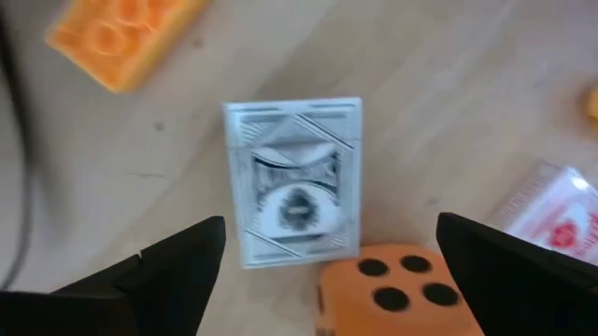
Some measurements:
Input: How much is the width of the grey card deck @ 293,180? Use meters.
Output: My estimate is 0.066 m.
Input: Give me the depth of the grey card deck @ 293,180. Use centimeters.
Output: The camera is 15.2 cm from the grey card deck @ 293,180.
